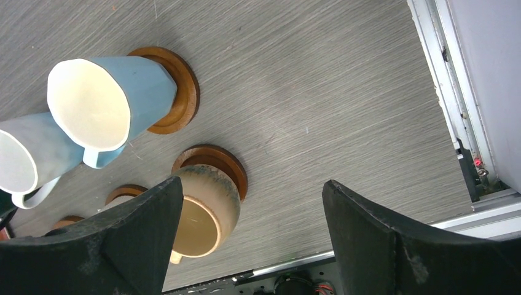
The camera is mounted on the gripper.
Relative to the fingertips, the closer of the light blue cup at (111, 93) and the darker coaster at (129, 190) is the light blue cup.
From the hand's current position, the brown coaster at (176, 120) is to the left.
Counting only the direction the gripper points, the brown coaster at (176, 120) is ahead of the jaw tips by 167 millimeters.
